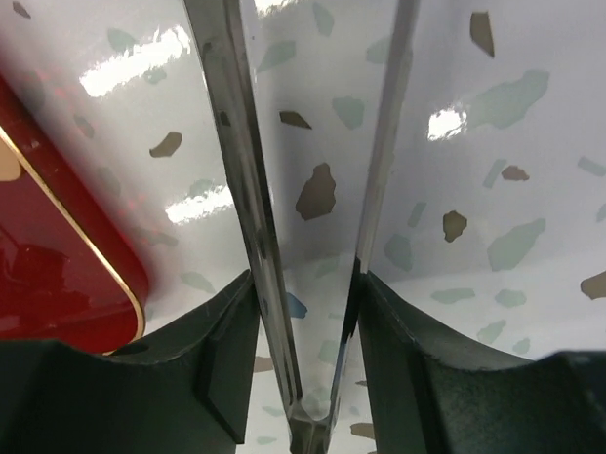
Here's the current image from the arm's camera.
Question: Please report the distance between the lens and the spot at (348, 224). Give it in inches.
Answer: 5.5in

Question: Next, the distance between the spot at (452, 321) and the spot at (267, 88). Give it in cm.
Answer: 11.6cm

